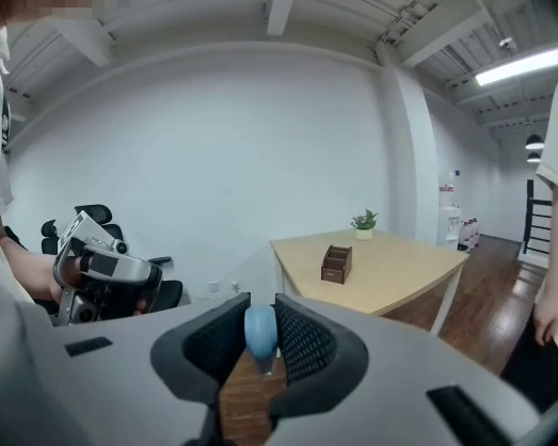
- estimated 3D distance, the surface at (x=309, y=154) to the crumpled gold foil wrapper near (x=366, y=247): not visible
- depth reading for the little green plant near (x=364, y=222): 3.5 ft
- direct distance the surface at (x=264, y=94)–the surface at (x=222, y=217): 3.5 ft
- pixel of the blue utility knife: blue utility knife not visible
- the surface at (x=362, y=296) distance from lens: 1.7 ft
